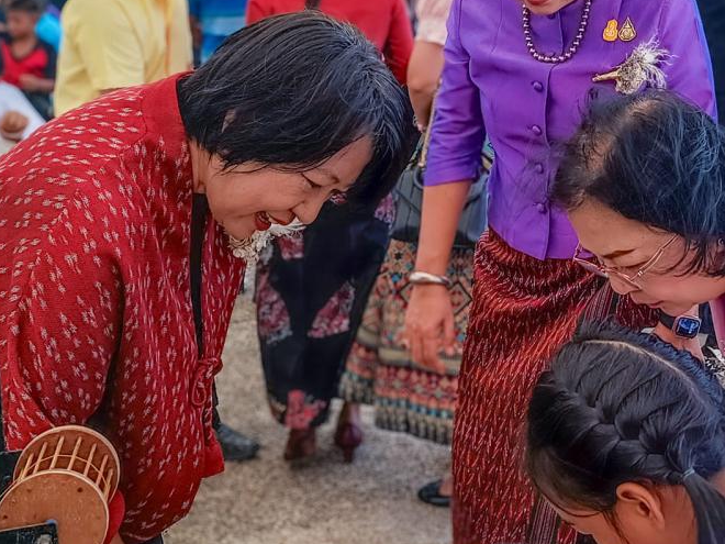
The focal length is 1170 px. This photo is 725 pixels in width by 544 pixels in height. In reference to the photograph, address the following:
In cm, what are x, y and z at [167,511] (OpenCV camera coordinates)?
(-26, 32, 158)

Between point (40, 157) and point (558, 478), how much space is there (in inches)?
27.5

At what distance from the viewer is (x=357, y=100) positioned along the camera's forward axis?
1407 mm

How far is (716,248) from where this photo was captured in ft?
4.78

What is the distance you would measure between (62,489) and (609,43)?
137cm

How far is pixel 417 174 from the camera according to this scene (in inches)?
123

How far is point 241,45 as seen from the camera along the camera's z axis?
1.43m

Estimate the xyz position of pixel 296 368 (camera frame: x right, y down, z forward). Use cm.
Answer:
(-21, 30, 370)

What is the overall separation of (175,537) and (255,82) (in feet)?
7.55

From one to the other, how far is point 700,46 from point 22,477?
4.88 ft

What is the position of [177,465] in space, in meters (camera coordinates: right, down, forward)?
(-0.24, 0.25, 1.55)

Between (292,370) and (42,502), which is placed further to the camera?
(292,370)

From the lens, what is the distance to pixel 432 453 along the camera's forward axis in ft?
13.0

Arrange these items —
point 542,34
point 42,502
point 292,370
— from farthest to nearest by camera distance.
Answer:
1. point 292,370
2. point 542,34
3. point 42,502

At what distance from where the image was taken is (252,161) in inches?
55.4

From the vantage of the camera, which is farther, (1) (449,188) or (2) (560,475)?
(1) (449,188)

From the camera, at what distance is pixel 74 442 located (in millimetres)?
1208

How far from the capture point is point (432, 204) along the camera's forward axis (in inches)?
95.7

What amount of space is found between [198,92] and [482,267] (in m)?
1.08

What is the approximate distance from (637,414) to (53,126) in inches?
30.5

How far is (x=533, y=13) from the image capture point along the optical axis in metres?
2.15

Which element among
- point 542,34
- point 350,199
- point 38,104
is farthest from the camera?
point 38,104

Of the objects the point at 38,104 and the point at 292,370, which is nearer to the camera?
the point at 292,370
